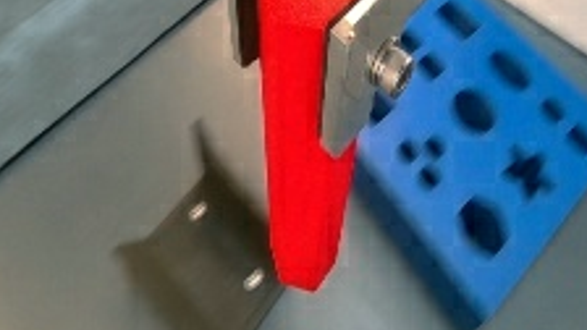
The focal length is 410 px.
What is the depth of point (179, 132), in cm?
44.7
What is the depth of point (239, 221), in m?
0.39
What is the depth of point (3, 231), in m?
0.39
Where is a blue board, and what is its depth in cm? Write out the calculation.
Pixel: (486, 150)
Opposite edges: (389, 231), (547, 63)
Size in pixels = sqrt((547 - 389)**2 + (231 - 63)**2) = 231 px
Physical size ~ 22.9 cm
Distance from the camera = focal length * physical size / size in pixels = 410 * 22.9 / 231 = 40.6 cm
